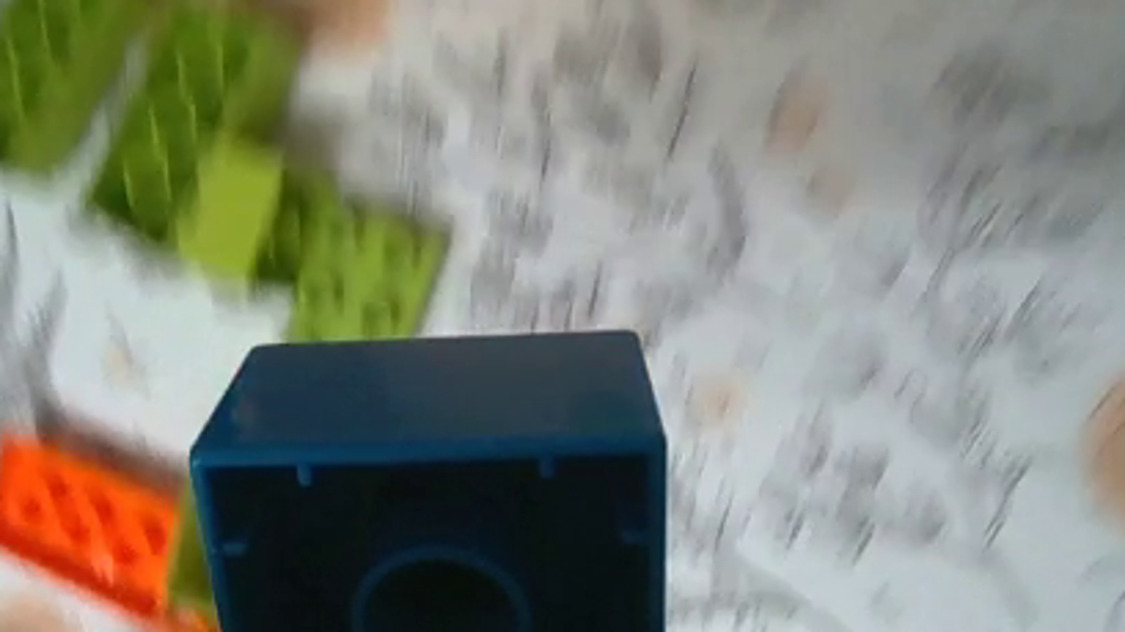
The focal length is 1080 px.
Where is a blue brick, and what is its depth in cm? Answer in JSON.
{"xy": [435, 509], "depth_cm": 7.3}
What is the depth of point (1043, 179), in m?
0.23
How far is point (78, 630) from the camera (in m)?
0.30
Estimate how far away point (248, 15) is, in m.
0.29
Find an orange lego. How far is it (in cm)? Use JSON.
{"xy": [86, 523], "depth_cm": 28.8}
